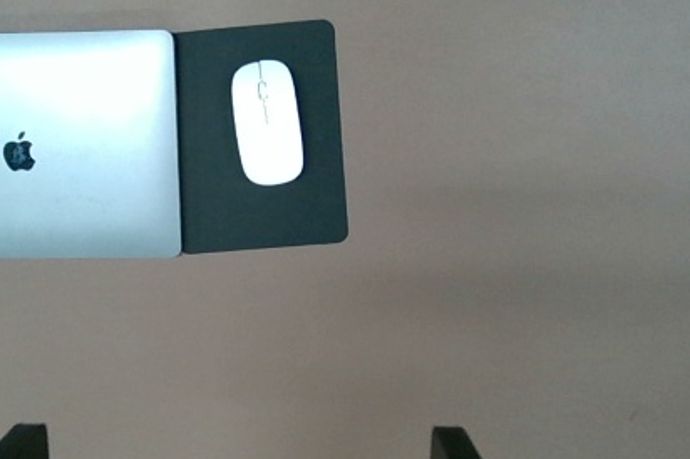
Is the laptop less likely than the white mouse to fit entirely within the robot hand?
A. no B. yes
B
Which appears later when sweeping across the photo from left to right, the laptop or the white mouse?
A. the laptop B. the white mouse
B
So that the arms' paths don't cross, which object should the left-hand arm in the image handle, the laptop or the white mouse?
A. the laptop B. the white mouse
A
